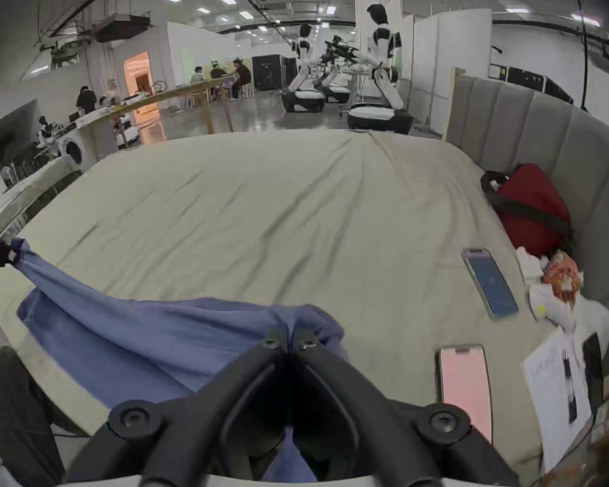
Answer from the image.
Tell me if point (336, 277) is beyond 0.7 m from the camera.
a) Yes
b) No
b
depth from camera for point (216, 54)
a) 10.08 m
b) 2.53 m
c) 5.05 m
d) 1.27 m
c
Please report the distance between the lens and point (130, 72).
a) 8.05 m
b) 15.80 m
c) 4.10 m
c
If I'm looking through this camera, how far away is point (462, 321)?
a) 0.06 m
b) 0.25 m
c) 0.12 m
b
